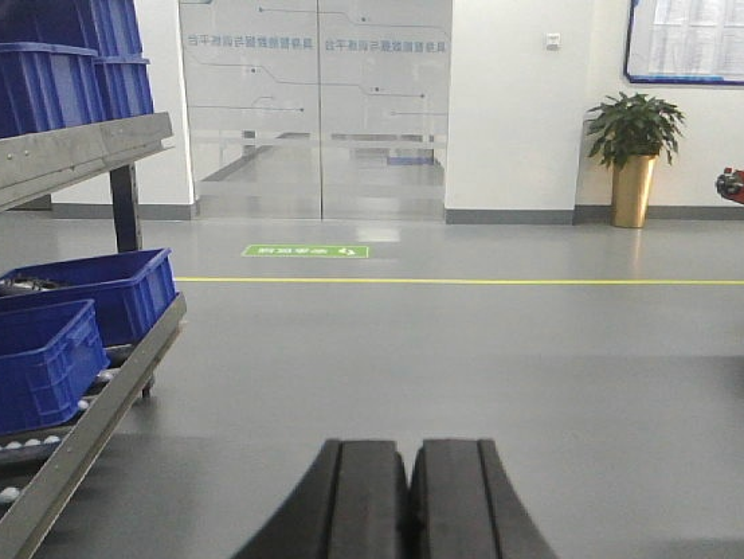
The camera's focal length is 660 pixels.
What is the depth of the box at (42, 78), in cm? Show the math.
True size ≈ 14.8 cm
Edge pixels: (42, 43), (42, 131)
Size in pixels = 131 − 43 = 88 px
Depth = focal length × true size ÷ size in pixels = 660 × 14.8 ÷ 88 = 111.0 cm
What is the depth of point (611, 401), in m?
2.169
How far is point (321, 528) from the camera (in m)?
0.092
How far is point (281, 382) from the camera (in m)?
2.237
